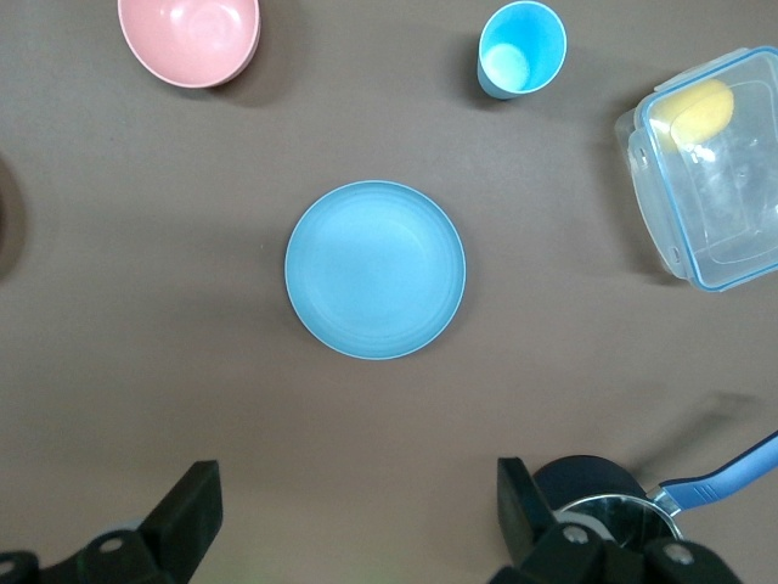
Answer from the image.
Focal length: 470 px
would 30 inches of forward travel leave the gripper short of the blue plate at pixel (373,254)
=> no
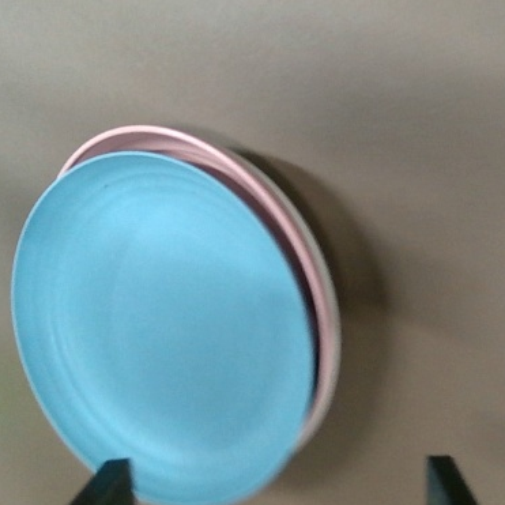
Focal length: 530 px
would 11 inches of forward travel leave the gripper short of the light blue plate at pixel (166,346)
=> no
